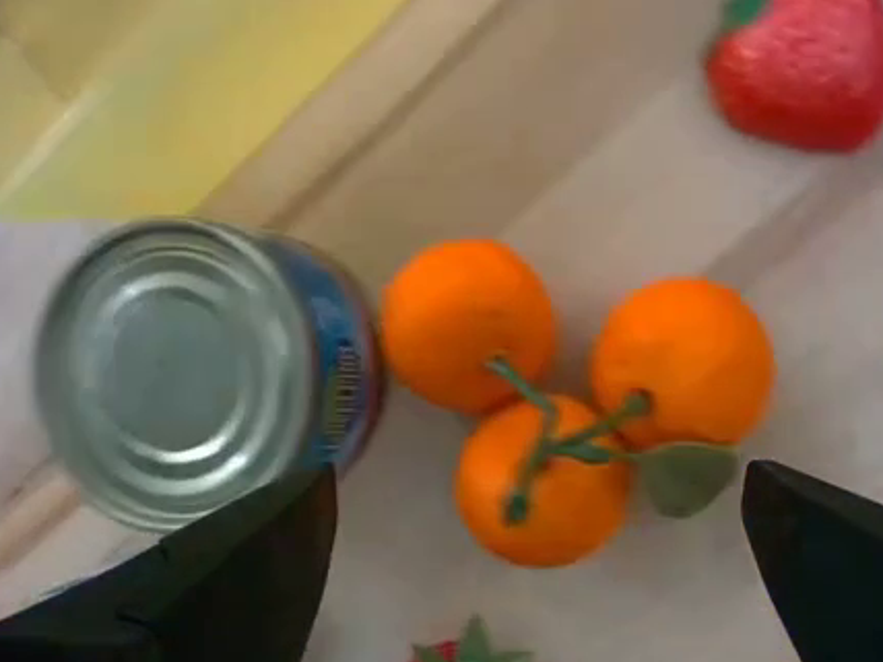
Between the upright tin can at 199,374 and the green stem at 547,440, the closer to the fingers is the green stem.
